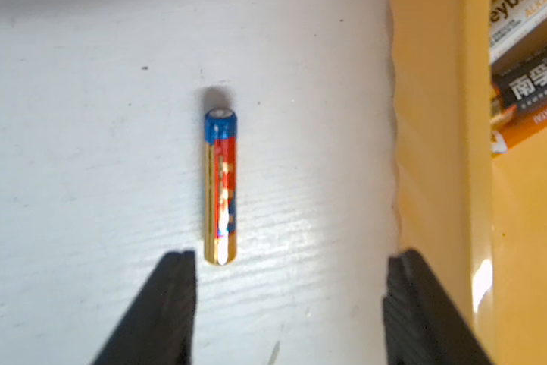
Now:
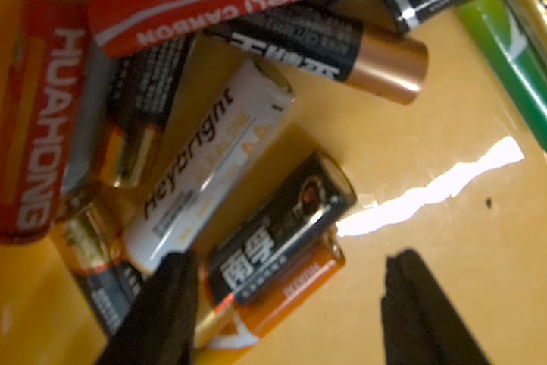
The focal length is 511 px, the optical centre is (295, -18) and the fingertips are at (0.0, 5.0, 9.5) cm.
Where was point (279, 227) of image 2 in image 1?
out of view
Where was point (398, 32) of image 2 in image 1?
out of view
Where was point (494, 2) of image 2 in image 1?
out of view
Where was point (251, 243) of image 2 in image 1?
[534, 72]
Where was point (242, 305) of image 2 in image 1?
[513, 117]
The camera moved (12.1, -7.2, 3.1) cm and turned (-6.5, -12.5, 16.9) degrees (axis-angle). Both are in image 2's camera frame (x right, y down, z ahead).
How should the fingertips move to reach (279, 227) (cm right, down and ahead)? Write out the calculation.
Same point in image 1: out of view, so can't triangulate
Depth ≈ 11.1 cm
Right of the camera ≈ -0.3 cm
Down from the camera ≈ 5.0 cm
Offset = (right, down, depth) - fingertips = (-0.3, 5.0, 11.1) - (0.0, 5.0, 9.5) = (-0.3, 0.0, 1.6) cm
Is that point where the fingertips would close? maybe
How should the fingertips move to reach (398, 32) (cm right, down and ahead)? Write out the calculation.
Same point in image 1: out of view, so can't triangulate
Depth ≈ 10.8 cm
Right of the camera = (x - centre x) * depth / focal length = (398 - 295) * 10.8 / 511 = 2.2 cm
Down from the camera = (y - centre y) * depth / focal length = (32 - (-18)) * 10.8 / 511 = 1.1 cm
Offset = (right, down, depth) - fingertips = (2.2, 1.1, 10.8) - (0.0, 5.0, 9.5) = (2.2, -3.9, 1.3) cm
Is that point where the fingertips would close? no
